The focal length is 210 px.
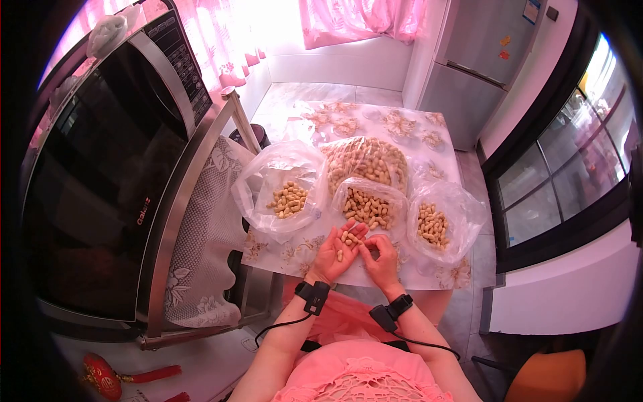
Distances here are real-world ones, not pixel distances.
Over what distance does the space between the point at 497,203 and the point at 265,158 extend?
4.655 feet

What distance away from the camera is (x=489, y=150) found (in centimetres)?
116.2

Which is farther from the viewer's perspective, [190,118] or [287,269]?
[287,269]

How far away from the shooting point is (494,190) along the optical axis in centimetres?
110.8

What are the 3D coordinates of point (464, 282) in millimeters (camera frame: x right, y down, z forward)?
(356, 231, 437)

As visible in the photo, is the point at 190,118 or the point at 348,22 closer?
the point at 190,118

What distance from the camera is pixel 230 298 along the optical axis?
527mm

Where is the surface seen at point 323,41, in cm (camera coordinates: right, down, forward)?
(-6.8, -114.6, 119.9)

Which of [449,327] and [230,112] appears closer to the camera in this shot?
[230,112]

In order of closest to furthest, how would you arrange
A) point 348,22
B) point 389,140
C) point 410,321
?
point 410,321 → point 389,140 → point 348,22

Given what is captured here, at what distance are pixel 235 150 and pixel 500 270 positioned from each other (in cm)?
143.7

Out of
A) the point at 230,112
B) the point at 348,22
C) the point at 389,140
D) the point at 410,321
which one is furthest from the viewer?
the point at 348,22

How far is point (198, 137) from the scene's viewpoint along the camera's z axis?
0.336 metres

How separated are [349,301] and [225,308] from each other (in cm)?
34.6

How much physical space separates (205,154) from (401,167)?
0.464 metres

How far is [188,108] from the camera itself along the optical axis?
253mm

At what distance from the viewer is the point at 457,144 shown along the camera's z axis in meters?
1.354

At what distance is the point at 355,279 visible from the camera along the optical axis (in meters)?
0.466

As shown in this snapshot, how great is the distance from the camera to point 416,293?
0.495 metres

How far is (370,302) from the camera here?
0.950 m

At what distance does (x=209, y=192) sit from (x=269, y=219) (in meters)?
0.157

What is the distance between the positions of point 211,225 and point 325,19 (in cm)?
147.0

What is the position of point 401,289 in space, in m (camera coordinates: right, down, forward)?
(0.150, 0.203, 0.400)
